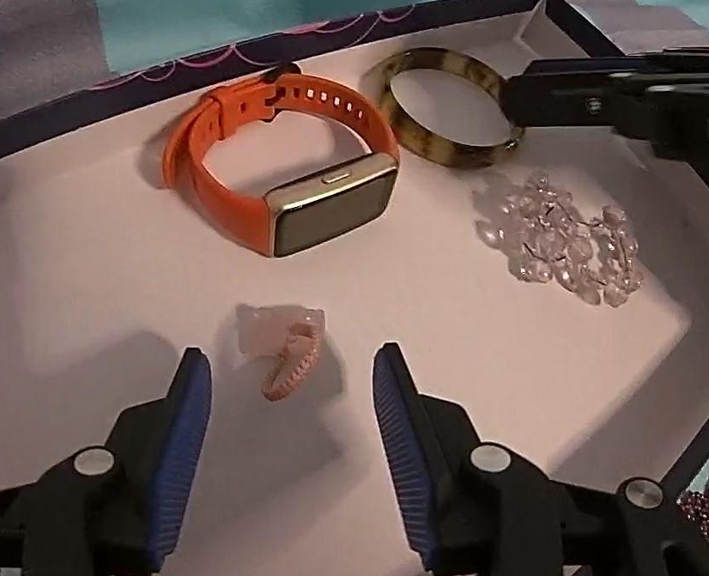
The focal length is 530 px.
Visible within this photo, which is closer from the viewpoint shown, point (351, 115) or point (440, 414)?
point (440, 414)

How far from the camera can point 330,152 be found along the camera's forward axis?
7.00 inches

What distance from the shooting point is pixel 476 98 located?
0.209m

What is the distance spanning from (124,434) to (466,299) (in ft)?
0.365

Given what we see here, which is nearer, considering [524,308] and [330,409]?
[330,409]

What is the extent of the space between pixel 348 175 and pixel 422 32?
0.314ft

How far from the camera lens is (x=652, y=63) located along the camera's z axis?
16.4 cm

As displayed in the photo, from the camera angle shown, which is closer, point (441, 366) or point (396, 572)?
point (396, 572)

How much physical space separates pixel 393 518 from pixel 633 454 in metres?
0.084

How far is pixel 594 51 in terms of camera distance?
21.7cm

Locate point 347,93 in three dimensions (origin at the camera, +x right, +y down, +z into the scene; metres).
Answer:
(-0.002, -0.066, 0.171)

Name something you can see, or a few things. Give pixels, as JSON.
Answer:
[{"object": "orange smart band", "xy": [286, 172]}, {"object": "small pink ring", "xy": [290, 352]}, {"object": "tortoiseshell bangle", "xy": [445, 107]}, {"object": "clear crystal bracelet", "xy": [560, 240]}]

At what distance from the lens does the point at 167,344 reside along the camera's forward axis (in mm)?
137

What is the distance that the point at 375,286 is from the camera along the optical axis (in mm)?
159

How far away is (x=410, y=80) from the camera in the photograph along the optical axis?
205 mm

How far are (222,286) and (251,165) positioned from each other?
1.79 inches

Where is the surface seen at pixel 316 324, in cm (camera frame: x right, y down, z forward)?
(-1.1, 1.0, 14.8)

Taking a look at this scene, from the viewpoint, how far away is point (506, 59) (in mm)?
227
